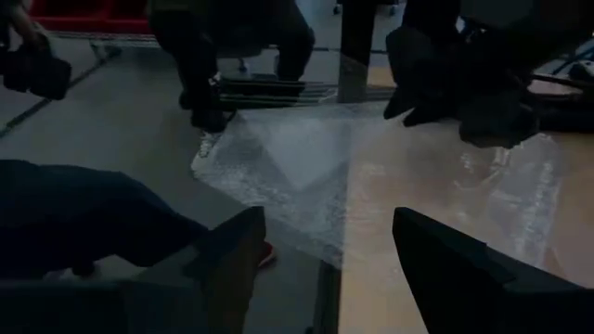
**Question:** Which object, the surface at (461, 227) or the surface at (347, 127), has more distance to the camera?
**Answer:** surface at (347, 127)

**Question:** Which object, the surface at (420, 203) or the surface at (360, 250), has more distance to the camera?
**Answer:** surface at (420, 203)

**Question:** Need depth of the surface at (549, 254) from the camera. Report lengths in inches. Digits only.
**Answer:** 11.5

**Question:** What's the spatial distance between the surface at (525, 258) and the surface at (327, 274)? Report lengths in inches. Digits only.
**Answer:** 7.7

**Question:** How much distance separates the camera from the surface at (525, 258)? Report lengths in inches. Digits only.
**Answer:** 11.4

**Question:** The surface at (327, 274) is how far from the camera? Report lengths in inches. Digits only.
**Answer:** 10.9

**Question:** If you stretched a string from the surface at (549, 254) straight to the surface at (360, 250), how long would it be? Report lengths in inches. Digits only.
**Answer:** 7.3

